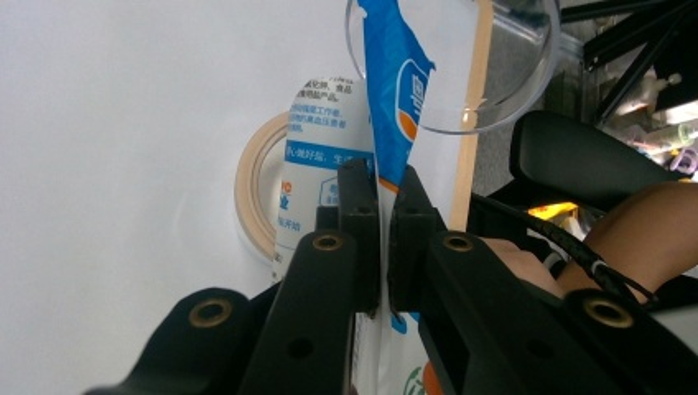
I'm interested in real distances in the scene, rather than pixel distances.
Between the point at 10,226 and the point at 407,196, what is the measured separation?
236 millimetres

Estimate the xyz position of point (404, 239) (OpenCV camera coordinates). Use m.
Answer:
(0.013, 0.010, 0.085)

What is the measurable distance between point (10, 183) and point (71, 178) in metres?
0.03

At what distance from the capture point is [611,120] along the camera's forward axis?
1277 mm

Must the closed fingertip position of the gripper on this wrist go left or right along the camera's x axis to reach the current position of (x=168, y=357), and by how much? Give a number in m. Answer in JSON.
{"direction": "left", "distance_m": 0.031}

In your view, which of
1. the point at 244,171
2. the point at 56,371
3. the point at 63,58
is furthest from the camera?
the point at 63,58

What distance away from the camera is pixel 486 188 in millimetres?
1055

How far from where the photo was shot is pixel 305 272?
0.225ft

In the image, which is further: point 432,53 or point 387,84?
point 432,53

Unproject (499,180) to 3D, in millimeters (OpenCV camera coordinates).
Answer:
(455, -54, 1078)

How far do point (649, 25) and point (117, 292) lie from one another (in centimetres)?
150.4

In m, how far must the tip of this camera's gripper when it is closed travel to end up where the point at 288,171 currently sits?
0.03

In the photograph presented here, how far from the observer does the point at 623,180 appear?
39.2 centimetres

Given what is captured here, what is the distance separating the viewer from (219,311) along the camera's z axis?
0.06 metres

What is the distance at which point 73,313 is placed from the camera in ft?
0.67

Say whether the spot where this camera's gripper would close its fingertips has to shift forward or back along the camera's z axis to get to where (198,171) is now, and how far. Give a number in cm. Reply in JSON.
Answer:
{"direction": "forward", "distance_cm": 13.1}

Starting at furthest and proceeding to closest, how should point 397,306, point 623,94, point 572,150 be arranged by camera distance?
point 623,94 → point 572,150 → point 397,306

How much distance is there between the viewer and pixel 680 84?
111.1 cm

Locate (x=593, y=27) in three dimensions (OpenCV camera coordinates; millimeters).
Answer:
(913, -639, 1324)

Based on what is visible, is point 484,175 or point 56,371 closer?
point 56,371

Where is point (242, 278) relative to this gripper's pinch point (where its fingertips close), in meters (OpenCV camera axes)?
(-0.075, 0.058, 0.128)

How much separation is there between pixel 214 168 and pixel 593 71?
1547mm

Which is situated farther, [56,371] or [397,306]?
[56,371]

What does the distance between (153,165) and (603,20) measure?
166.4cm

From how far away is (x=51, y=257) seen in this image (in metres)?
0.21

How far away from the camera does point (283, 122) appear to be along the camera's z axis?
0.16 metres

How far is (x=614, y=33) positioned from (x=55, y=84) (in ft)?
5.06
